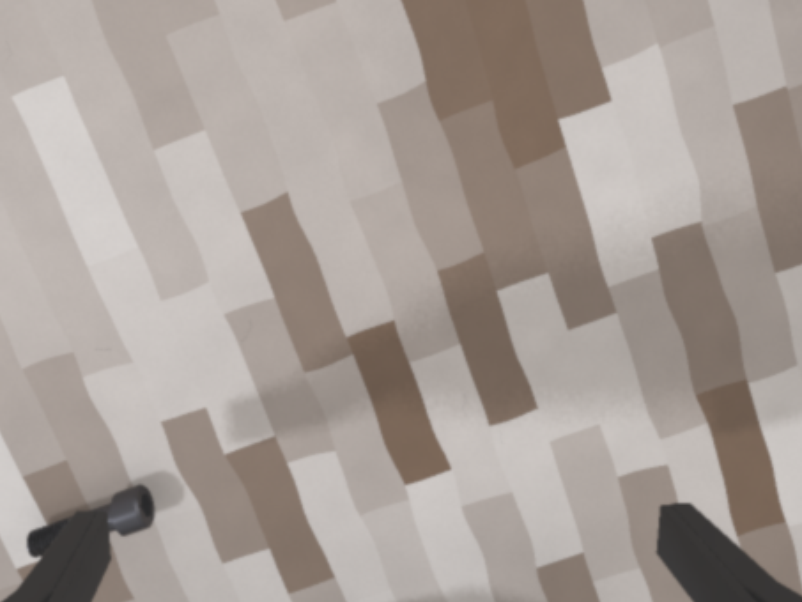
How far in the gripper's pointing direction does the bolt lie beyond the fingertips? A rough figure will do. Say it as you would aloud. Two centimetres
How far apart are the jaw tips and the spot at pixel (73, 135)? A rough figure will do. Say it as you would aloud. Ten centimetres
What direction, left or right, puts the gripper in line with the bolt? Left
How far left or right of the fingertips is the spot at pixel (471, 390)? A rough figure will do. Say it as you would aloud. Two centimetres right
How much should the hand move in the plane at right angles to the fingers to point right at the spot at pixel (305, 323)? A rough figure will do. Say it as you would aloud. One centimetre left and three centimetres up
